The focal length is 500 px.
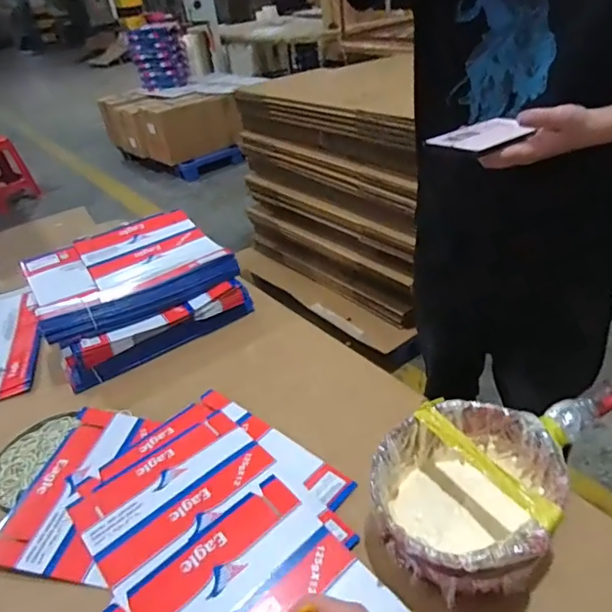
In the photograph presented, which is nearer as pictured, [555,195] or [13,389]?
[555,195]

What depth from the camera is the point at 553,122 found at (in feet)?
1.80

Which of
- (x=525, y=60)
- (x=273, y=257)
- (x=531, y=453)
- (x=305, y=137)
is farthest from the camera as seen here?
(x=273, y=257)

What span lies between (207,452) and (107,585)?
19.2cm

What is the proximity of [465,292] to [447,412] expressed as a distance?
0.40 m

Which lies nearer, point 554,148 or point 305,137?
point 554,148

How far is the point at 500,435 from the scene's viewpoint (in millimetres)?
588

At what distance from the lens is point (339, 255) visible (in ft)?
6.86

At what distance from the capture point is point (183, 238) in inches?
42.37

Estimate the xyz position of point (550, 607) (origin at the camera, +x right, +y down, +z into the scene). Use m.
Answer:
(0.242, 0.299, 0.495)

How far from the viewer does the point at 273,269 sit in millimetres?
2483

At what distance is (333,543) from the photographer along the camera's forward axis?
559 mm

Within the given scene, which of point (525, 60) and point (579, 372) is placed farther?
point (579, 372)

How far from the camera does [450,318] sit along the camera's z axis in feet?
3.21

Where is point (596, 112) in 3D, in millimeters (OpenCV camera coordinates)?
(329, -219, 567)

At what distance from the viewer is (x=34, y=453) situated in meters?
0.72

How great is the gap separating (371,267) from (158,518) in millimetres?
1442

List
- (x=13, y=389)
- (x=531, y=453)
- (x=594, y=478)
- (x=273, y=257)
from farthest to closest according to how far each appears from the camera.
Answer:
(x=273, y=257) > (x=594, y=478) > (x=13, y=389) > (x=531, y=453)

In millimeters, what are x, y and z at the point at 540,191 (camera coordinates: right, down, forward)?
(369, -180, 787)

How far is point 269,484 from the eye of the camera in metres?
0.61

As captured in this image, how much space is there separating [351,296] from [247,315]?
3.924 ft

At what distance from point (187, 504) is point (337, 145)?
5.002ft

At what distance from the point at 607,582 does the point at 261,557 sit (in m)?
0.35
